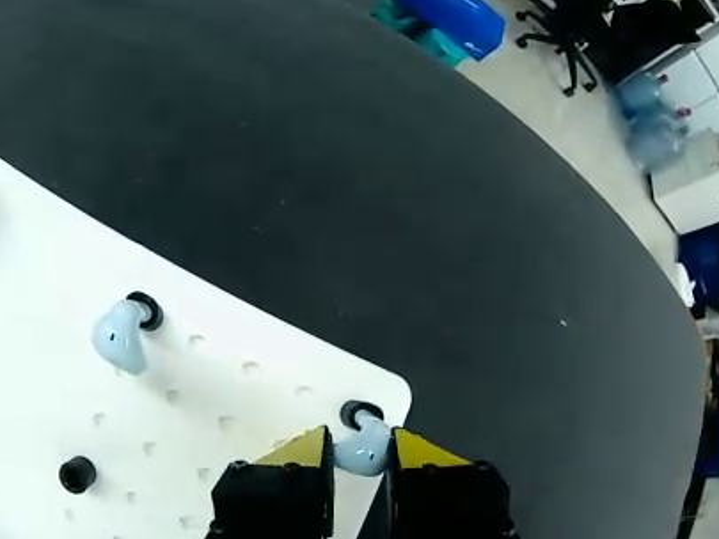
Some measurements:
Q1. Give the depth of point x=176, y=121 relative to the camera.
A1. 13.7 cm

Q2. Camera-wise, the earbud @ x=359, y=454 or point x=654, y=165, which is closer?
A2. The earbud @ x=359, y=454

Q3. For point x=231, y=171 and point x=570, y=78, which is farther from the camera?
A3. Point x=570, y=78

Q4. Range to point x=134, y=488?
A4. 9.1 cm

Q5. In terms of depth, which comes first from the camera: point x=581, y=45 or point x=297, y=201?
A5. Point x=297, y=201

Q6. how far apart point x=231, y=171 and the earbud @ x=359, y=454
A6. 11.4 cm

